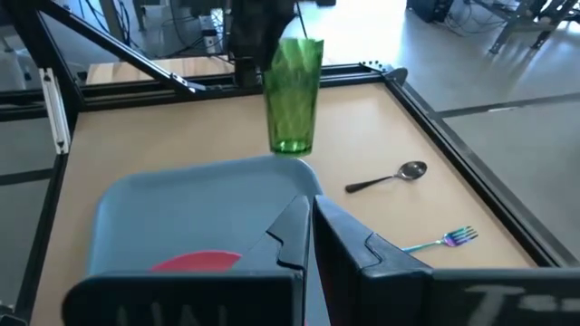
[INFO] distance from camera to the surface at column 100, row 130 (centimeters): 58
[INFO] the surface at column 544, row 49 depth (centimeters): 333
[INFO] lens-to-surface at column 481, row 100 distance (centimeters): 249
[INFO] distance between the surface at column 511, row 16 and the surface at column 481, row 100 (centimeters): 149
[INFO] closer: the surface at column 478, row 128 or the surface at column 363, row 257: surface at column 363, row 257
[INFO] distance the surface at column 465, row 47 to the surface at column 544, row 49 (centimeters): 101
